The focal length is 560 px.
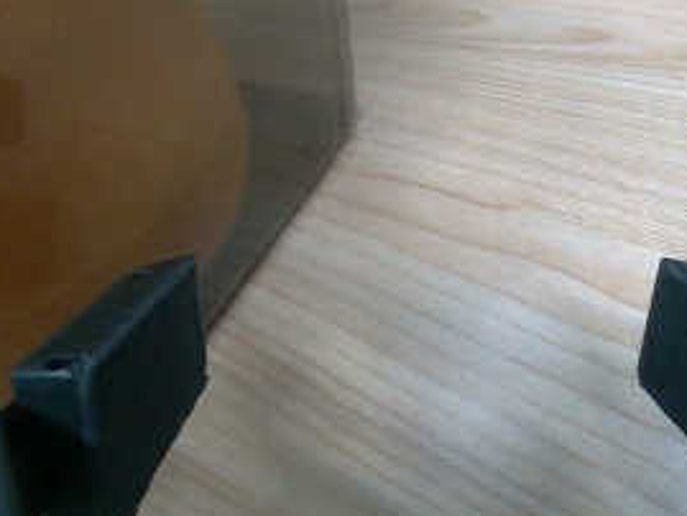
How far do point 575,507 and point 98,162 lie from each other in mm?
117

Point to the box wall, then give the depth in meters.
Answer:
(57, 121), 0.101 meters

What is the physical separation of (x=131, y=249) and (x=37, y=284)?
0.061 ft

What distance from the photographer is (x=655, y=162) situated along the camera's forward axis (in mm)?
160

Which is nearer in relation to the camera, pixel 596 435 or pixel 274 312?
pixel 596 435

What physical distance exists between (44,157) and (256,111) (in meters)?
0.056

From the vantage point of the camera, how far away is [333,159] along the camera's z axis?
18.6 cm

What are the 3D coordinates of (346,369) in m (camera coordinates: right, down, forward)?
(0.001, 0.027, 0.137)

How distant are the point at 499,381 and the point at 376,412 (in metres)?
0.029

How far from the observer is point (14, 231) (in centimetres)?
10.0

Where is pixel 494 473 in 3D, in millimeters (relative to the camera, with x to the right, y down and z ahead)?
(32, 46, 115)

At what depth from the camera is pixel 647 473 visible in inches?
4.30

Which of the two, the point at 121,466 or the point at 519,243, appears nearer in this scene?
the point at 121,466

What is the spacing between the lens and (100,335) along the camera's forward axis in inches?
2.76

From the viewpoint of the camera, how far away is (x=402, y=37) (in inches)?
8.90

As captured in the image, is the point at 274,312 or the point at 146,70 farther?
the point at 274,312

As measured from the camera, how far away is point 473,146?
17.8cm

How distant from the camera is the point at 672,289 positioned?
3.35 inches
